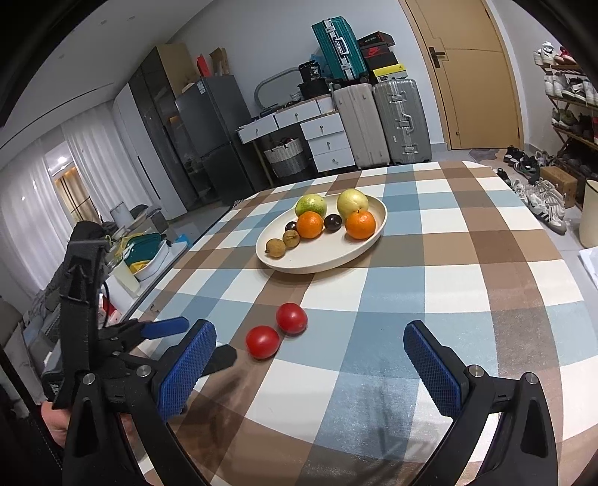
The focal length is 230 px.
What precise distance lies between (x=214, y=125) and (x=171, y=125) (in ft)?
3.691

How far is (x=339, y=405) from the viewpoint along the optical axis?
0.154 m

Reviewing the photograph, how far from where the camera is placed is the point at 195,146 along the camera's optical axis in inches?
100.91

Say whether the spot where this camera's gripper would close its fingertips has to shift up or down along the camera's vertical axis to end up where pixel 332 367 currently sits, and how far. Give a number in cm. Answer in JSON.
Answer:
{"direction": "down", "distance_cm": 5.9}

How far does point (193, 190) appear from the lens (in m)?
3.313

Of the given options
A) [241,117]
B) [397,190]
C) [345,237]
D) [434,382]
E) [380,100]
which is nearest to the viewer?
[434,382]

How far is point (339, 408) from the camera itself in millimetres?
152

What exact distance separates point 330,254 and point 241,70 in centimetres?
329.2

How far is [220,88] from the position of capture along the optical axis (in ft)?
6.909

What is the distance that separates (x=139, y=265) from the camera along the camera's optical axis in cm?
76.0

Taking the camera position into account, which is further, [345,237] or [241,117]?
[241,117]

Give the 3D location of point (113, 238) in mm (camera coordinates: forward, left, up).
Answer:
(1228, 1447, 148)

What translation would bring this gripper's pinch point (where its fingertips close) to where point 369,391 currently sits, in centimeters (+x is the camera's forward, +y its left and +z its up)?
(2.7, -4.6, -6.9)

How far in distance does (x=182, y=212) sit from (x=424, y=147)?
384.7 centimetres

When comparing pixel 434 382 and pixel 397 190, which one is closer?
pixel 434 382

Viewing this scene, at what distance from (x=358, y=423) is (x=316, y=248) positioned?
0.800 ft

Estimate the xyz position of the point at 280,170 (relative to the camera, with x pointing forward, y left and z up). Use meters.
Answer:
(2.410, 0.327, 0.984)

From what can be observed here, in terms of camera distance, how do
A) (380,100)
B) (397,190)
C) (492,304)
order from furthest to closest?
(380,100), (397,190), (492,304)

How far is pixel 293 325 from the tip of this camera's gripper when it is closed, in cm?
9.1

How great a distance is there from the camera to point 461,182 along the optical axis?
1.184 feet

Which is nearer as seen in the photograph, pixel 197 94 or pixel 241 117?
pixel 197 94

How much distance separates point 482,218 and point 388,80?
6.565 ft

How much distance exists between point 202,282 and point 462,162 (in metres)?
0.635

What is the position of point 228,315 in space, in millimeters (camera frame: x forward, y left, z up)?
(283, 106, -75)

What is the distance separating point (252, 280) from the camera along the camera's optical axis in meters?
0.328

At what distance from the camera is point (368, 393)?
0.155 metres

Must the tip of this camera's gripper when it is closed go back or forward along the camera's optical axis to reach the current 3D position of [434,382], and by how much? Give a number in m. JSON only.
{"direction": "back", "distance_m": 0.057}
